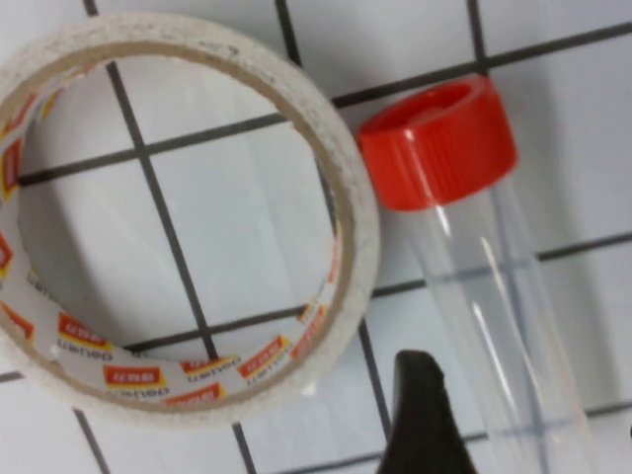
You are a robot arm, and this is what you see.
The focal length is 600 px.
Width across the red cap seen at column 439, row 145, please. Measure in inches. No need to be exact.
My estimate is 1 in.
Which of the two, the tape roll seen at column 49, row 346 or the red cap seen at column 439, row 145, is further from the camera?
The tape roll is farther.
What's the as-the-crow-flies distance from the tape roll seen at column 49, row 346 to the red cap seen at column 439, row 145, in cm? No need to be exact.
Best guess: 10 cm.
